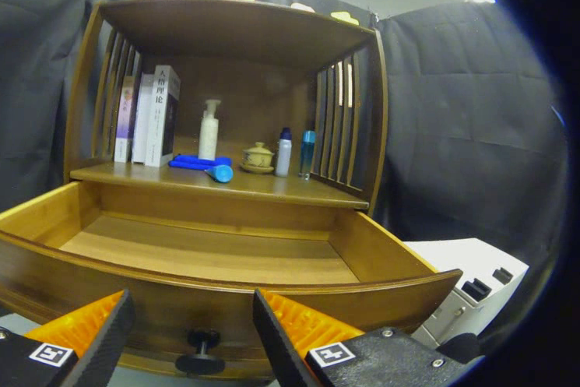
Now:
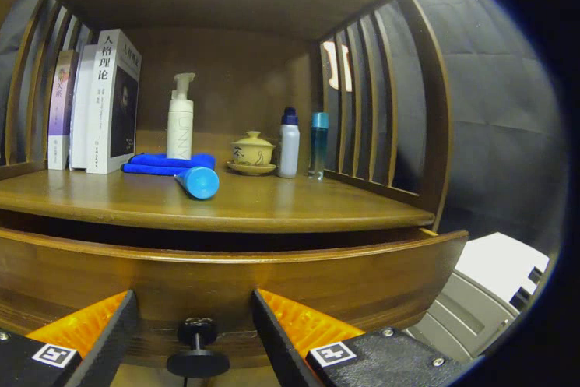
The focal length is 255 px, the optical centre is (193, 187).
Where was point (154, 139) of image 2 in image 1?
[188, 144]
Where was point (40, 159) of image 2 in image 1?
[108, 154]
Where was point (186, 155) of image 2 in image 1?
[212, 157]
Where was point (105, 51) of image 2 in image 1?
[160, 82]
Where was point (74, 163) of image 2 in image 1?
[135, 158]
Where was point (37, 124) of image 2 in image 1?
[107, 129]
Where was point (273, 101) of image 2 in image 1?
[277, 119]
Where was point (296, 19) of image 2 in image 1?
[298, 57]
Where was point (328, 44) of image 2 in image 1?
[322, 75]
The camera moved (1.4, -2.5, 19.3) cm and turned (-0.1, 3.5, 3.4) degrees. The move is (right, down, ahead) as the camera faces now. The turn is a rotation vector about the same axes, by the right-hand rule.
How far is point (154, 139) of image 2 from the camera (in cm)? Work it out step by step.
Same point in image 1: (188, 144)
Lens distortion: too large to triangulate
Estimated depth ~ 51.6 cm
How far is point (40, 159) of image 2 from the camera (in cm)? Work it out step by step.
Same point in image 1: (108, 154)
Lens distortion: too large to triangulate
Estimated depth ~ 36.1 cm
